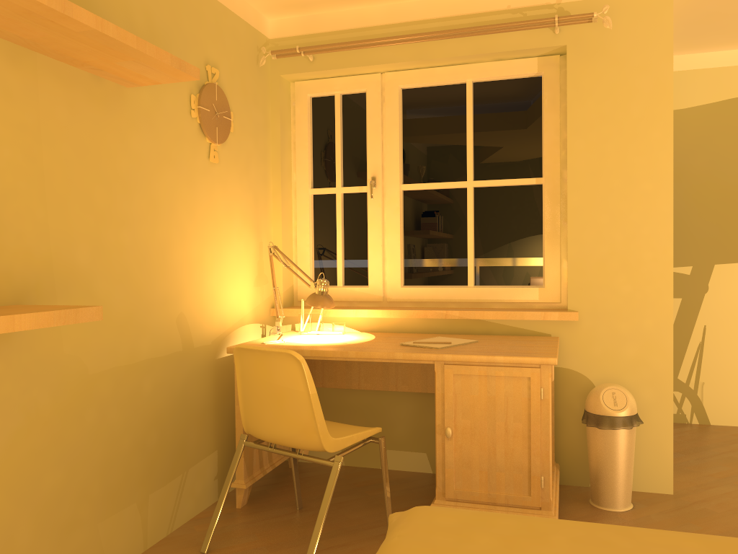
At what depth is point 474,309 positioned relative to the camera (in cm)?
321

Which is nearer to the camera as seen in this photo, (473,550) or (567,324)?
(473,550)

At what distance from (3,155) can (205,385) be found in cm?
135

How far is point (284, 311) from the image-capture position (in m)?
3.44

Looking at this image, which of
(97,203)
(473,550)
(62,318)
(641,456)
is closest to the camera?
(473,550)

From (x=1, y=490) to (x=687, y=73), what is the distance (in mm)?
4327

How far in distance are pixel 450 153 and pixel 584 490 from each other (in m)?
1.79

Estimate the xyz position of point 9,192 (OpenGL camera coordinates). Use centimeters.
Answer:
(-104, 24, -184)

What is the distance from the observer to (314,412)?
224 cm

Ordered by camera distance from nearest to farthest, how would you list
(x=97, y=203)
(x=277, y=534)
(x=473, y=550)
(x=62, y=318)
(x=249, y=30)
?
1. (x=473, y=550)
2. (x=62, y=318)
3. (x=97, y=203)
4. (x=277, y=534)
5. (x=249, y=30)

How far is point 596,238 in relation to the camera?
301 cm

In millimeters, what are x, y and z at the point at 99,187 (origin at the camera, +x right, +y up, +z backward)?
(-928, 308, -2196)

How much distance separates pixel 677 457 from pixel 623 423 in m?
1.04

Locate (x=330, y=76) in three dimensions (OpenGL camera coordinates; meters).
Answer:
(-0.21, 1.10, -3.50)

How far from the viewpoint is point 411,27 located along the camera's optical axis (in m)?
3.24

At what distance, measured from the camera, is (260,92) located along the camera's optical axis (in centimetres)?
336

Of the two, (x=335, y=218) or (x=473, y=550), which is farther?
(x=335, y=218)

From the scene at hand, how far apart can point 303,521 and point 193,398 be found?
70 cm

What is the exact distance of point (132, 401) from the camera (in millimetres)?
2363

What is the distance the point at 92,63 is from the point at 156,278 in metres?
0.82

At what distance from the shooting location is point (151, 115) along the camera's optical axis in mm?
2476

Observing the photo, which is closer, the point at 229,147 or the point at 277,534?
the point at 277,534

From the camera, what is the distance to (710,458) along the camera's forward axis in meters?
3.46
